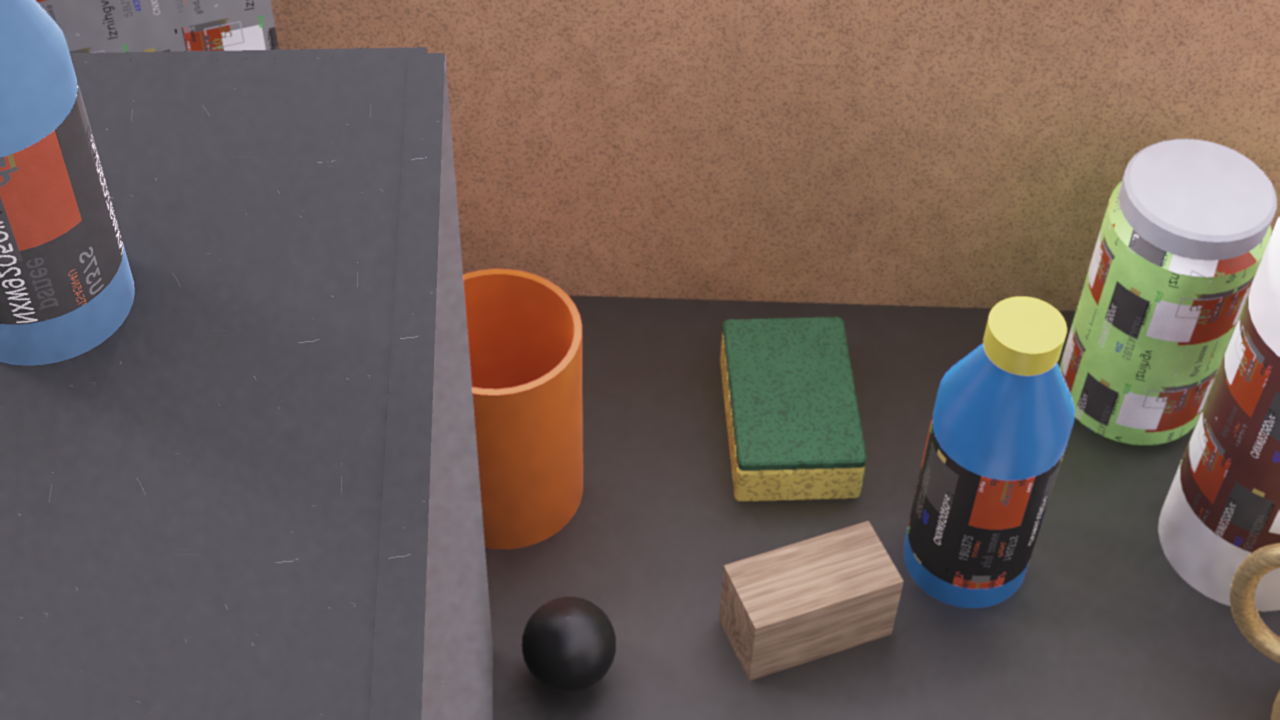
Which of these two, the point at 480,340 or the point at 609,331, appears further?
the point at 609,331

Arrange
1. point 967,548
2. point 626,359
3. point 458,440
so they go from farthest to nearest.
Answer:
point 626,359, point 967,548, point 458,440

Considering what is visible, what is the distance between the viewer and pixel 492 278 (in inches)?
29.98

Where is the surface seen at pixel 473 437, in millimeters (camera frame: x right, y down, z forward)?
(-60, 28, 633)

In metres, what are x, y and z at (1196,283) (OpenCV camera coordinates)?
(0.239, -0.033, 0.752)

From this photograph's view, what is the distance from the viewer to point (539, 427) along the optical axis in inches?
29.05

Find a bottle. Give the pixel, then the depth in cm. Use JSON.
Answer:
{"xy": [991, 459], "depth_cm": 70.1}

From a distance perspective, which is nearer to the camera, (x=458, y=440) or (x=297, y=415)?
(x=297, y=415)

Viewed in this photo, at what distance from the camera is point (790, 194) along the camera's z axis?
845 mm

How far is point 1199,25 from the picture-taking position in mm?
764

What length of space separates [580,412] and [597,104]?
0.14m

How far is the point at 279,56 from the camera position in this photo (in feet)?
1.69

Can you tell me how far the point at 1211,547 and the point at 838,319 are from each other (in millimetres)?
203

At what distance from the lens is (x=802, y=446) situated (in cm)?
79.9

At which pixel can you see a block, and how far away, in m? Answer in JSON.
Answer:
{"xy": [809, 600], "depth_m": 0.730}

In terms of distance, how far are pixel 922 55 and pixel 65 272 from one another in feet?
1.52

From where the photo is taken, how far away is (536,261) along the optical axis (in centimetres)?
88.3

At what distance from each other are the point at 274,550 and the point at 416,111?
154 mm

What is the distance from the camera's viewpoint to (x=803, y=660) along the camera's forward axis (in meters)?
0.76
